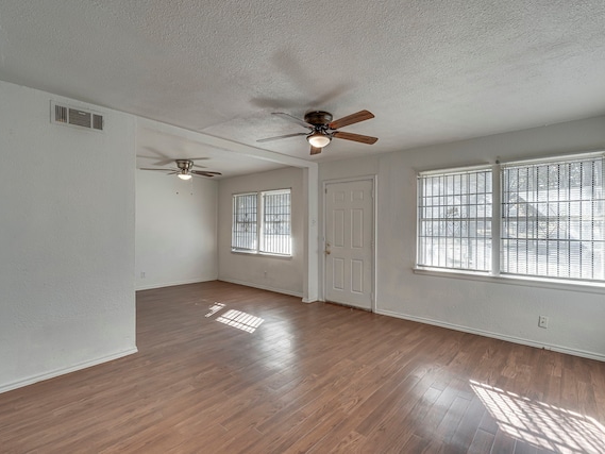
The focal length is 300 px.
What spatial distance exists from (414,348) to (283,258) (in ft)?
11.2

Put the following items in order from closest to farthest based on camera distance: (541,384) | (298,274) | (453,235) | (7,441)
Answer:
(7,441) < (541,384) < (453,235) < (298,274)

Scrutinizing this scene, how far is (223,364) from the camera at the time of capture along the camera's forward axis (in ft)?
9.94

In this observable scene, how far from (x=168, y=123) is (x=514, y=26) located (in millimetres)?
3247

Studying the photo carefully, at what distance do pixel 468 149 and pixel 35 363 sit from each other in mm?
5077

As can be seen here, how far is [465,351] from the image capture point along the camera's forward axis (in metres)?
3.25

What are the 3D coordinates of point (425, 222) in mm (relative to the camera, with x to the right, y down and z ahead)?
(1778, -61, 4286)

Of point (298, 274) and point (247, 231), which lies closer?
point (298, 274)

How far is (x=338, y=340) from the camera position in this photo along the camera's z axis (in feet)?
11.8

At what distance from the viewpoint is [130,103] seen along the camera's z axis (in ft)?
9.68

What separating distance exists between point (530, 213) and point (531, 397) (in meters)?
2.02

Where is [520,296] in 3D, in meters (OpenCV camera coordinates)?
(2.55, 0.81, 3.44)

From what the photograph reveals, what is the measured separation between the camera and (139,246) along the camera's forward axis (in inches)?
255

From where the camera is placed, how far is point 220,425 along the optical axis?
2.09 meters

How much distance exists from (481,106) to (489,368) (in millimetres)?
2520

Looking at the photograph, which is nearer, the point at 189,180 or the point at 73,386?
the point at 73,386

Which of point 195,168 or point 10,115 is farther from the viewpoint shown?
point 195,168

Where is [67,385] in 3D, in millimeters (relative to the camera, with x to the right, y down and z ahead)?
(-1978, 1338, 2662)

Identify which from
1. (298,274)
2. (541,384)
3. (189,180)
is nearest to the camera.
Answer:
(541,384)

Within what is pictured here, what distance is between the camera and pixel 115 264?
3.17 metres

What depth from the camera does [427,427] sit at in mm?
2027

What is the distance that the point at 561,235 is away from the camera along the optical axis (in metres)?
3.22

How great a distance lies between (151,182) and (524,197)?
263 inches
